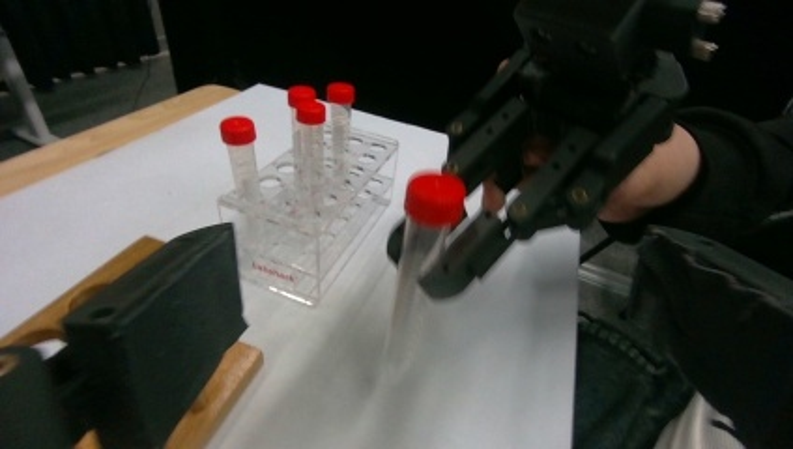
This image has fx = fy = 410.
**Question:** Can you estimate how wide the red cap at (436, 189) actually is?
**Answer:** 1.9 centimeters

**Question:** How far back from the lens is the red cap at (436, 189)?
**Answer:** 14.2 centimeters

